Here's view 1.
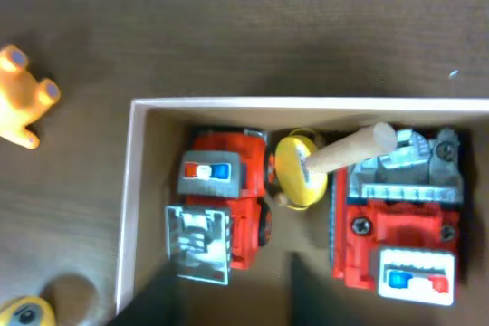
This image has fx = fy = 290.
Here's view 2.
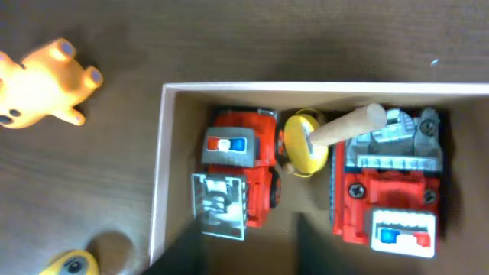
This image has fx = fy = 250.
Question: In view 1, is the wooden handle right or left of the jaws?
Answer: right

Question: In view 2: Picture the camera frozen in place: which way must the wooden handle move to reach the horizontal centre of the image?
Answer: left

